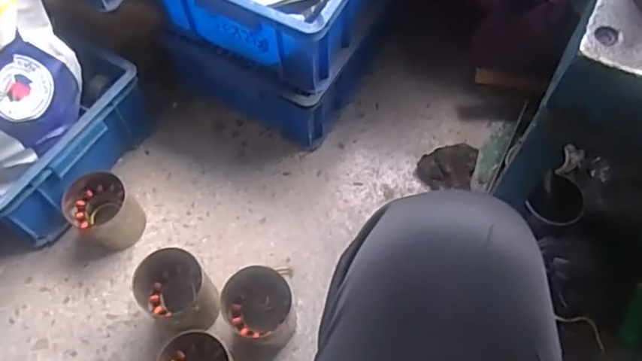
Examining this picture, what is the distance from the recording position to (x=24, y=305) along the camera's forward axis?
85.0 cm

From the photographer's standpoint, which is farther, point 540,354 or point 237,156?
point 237,156

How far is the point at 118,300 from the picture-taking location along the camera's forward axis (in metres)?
0.85

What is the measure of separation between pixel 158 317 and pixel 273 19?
43.0cm

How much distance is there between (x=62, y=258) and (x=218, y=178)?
0.27 m

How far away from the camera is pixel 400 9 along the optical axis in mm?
991

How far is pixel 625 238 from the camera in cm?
79.6

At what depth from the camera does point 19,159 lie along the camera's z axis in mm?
789

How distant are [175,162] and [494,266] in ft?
2.31

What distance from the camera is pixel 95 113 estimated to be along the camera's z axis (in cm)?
84.3

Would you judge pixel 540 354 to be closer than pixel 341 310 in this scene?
Yes

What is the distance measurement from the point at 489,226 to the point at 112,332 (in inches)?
25.55

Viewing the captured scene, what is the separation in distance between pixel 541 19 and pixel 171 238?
0.67 m

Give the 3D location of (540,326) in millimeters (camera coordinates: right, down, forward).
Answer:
(141, 93, 363)

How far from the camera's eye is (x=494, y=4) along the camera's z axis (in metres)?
0.91

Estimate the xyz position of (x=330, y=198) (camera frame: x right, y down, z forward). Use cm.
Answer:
(1.5, 2.9, 92.3)

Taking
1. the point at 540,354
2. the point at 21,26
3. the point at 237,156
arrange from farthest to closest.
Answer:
1. the point at 237,156
2. the point at 21,26
3. the point at 540,354

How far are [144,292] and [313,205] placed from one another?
0.29 metres

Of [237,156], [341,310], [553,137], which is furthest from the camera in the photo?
[237,156]

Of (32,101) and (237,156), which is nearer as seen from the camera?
(32,101)

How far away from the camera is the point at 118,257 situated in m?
0.88

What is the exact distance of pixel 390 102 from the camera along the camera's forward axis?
1.00 meters

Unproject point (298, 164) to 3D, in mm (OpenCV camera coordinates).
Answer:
(-37, -27, 953)
